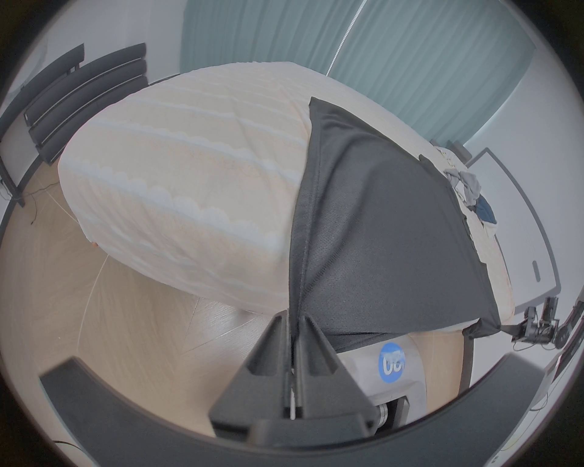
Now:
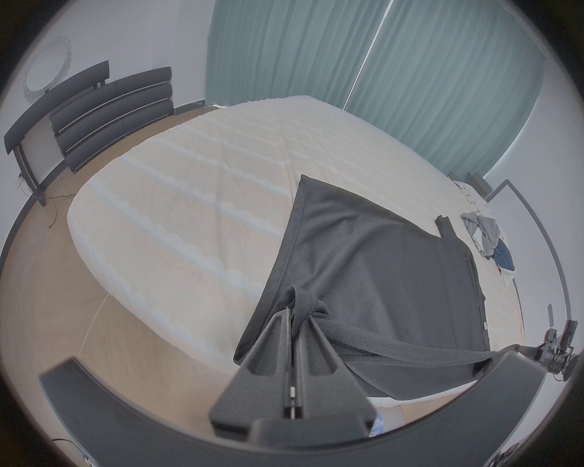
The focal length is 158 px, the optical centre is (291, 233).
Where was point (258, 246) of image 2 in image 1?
[284, 147]
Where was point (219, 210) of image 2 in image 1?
[240, 123]
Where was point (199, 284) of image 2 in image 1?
[234, 169]
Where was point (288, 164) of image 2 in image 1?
[292, 102]
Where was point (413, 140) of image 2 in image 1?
[396, 107]
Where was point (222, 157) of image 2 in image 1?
[229, 93]
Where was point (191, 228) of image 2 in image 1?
[215, 133]
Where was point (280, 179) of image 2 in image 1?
[288, 110]
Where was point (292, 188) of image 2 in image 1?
[300, 117]
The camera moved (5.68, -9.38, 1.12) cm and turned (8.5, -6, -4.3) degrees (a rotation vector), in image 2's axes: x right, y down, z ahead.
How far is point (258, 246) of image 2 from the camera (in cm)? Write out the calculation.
In image 1: (284, 147)
Lens distortion: too large to triangulate
Estimated depth ~ 18.3 cm
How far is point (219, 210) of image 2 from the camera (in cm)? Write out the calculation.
In image 1: (240, 123)
Lens distortion: too large to triangulate
Estimated depth ~ 19.6 cm
